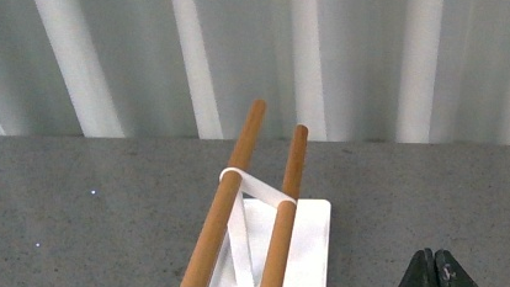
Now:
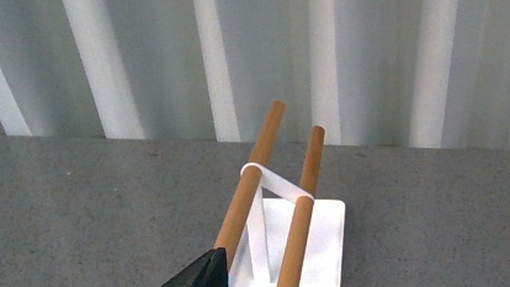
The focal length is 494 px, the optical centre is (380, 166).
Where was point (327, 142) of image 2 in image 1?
[311, 139]
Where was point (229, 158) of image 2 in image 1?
[212, 156]
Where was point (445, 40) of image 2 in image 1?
[431, 34]
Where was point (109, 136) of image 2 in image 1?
[86, 134]
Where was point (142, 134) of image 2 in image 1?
[121, 133]
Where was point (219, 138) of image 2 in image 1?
[202, 135]
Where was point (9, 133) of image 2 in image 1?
out of view
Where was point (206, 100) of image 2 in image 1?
[187, 97]
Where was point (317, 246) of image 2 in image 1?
[302, 248]
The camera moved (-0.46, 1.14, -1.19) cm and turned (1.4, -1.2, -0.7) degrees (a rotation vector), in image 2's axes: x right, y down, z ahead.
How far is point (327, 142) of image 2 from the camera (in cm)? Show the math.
Same point in image 1: (311, 139)
Lens distortion: small
Corrected for the turn = (311, 139) rotated by (-1.4, 1.2, 0.7) degrees = (322, 150)
Shift in y = 150 − 142 = 8 px, too small to triangulate
Depth by eye ≈ 70.8 cm
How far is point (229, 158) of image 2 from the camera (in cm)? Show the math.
Same point in image 1: (212, 156)
Lens distortion: small
Corrected for the turn = (212, 156) rotated by (-1.4, 1.2, 0.7) degrees = (224, 166)
Shift in y = 166 − 158 = 8 px, too small to triangulate
Depth by eye ≈ 66.6 cm
